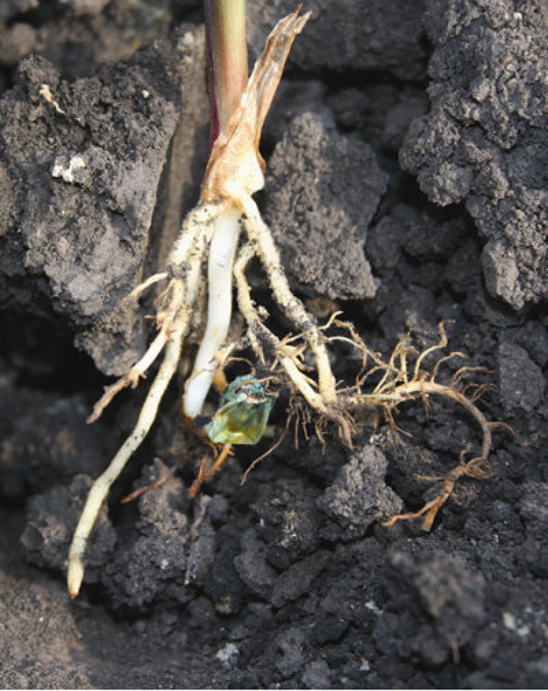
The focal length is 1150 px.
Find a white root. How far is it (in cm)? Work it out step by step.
Position in the image: (160, 383)
Edge pixels: (70, 594), (213, 207)
Size in the image = sqrt((213 - 70)^2 + (594 - 207)^2) = 413 px
Physical size ≈ 5.8 cm
Distance from the camera = focal length * physical size / size in the image = 1150 * 5.8 / 413 = 16.2 cm
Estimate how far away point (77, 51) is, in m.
0.18
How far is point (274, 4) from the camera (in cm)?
17.4
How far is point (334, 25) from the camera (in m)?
0.17
